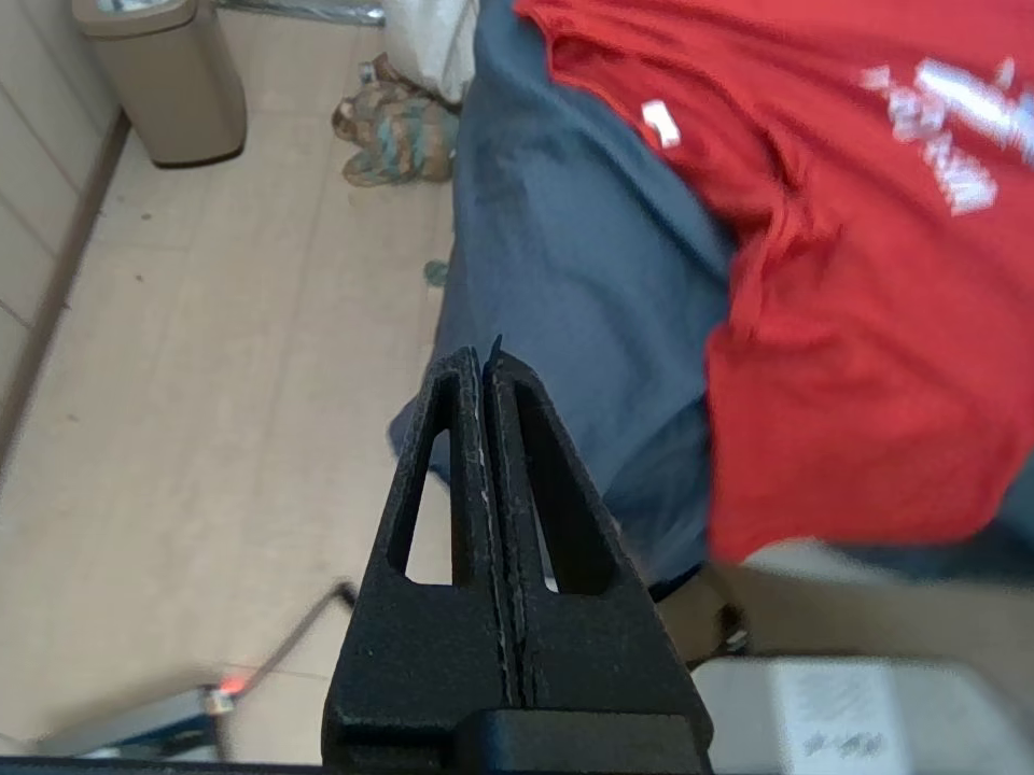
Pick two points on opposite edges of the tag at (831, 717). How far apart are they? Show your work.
Real size ≈ 10.9 cm
Edge pixels: (778, 717), (899, 717)
Size in the image = 899 - 778 = 121 px
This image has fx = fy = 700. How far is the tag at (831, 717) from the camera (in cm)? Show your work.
Depth = focal length · real size / size in the image = 700 · 10.9 / 121 = 63.1 cm
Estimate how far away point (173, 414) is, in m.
1.106
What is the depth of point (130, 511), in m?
1.046
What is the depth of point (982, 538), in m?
0.428
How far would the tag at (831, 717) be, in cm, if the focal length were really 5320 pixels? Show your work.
Depth = focal length · real size / size in the image = 5320 · 10.9 / 121 = 479.2 cm
